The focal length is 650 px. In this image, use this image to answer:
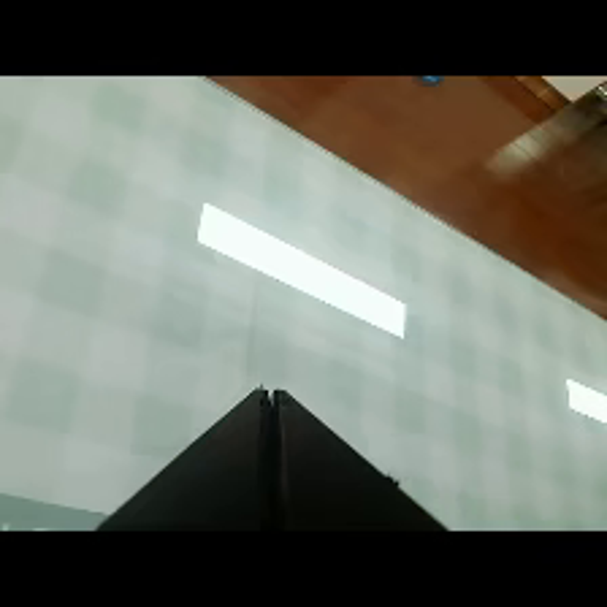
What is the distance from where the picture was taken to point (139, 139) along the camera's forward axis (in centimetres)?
48.2

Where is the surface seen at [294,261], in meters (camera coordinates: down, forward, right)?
(-0.043, 0.535, 0.009)

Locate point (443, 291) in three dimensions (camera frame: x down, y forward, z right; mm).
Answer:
(-23, 644, 158)

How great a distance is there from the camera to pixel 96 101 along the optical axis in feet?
1.542

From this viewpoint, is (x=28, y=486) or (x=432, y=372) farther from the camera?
(x=432, y=372)

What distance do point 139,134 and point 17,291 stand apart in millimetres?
163

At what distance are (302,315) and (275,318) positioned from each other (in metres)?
0.028

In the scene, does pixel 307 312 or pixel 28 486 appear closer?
pixel 28 486

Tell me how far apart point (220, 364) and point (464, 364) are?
275mm

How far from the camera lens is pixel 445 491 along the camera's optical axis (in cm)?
54.6

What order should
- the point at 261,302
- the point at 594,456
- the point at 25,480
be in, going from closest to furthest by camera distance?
1. the point at 25,480
2. the point at 261,302
3. the point at 594,456

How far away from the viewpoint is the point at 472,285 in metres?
0.679

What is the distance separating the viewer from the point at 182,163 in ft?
1.639

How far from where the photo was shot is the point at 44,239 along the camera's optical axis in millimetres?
409

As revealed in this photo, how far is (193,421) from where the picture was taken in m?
0.427

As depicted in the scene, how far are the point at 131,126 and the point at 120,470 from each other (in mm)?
252

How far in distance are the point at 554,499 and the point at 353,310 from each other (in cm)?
28.4

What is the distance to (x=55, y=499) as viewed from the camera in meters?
0.358

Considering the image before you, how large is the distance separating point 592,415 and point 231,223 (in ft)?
1.587

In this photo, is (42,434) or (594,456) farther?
(594,456)

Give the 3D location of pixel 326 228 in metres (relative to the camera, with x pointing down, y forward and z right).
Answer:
(-0.075, 0.572, 0.038)

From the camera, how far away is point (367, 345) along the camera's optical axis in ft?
1.810

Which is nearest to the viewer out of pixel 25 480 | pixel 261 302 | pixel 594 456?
pixel 25 480
